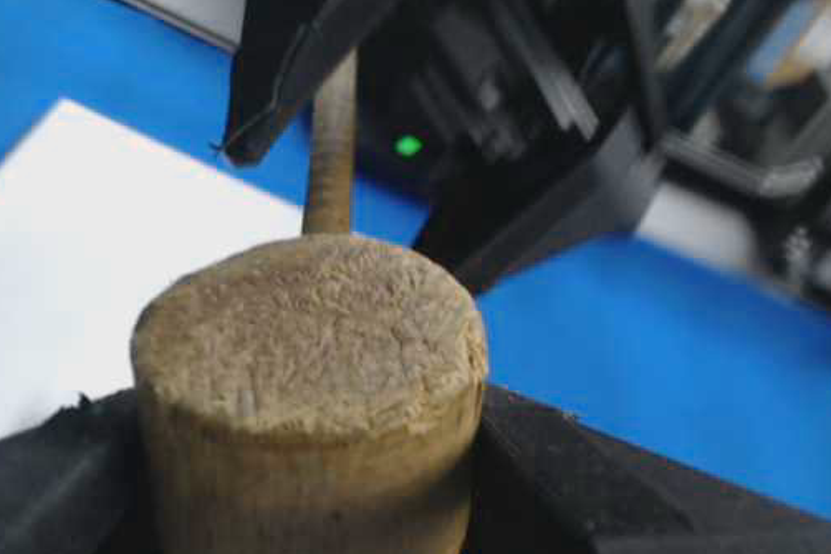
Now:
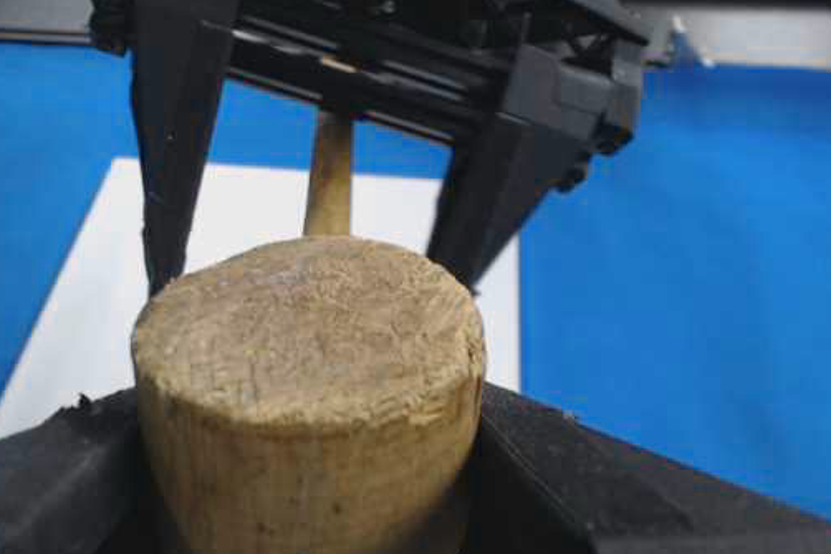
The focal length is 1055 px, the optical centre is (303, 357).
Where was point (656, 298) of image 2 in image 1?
hidden
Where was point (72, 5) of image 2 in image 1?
out of view
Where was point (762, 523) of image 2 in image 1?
on the gripper
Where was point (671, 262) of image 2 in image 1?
[549, 399]
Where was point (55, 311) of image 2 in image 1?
out of view
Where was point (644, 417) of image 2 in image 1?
hidden
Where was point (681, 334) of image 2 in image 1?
hidden
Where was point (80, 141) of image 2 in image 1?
[30, 76]
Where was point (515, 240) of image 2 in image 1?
hidden
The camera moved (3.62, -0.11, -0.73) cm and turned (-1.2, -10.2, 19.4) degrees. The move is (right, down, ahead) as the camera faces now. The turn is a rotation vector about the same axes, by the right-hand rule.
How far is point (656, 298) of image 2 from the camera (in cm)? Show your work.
Match in image 1: hidden, so can't triangulate
Depth: about 49.9 cm
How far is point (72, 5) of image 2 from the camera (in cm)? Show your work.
Match in image 1: out of view, so can't triangulate
Depth: about 72.4 cm
